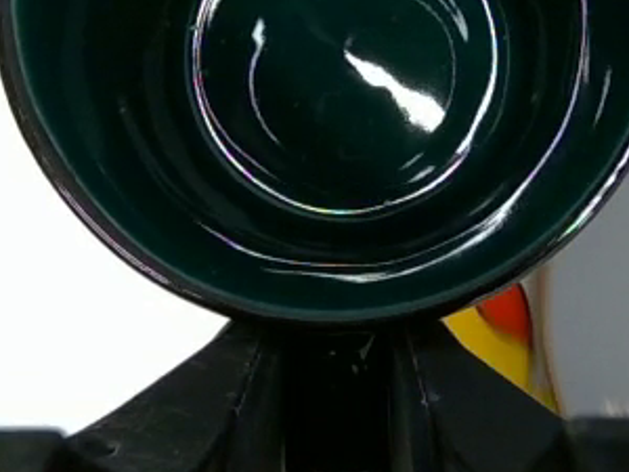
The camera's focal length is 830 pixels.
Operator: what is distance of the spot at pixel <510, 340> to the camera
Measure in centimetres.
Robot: The spot at pixel <510, 340> sits about 26.9 cm away.
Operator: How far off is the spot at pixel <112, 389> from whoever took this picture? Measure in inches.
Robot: About 10.6 in from the camera.
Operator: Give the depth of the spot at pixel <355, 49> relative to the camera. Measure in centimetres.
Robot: I'd say 14.0 cm.
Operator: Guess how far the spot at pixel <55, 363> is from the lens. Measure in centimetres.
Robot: Looks like 26.7 cm.
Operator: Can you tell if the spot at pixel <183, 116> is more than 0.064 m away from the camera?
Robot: yep
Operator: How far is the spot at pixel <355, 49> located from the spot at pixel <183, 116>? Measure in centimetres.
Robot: 3.2 cm or so.
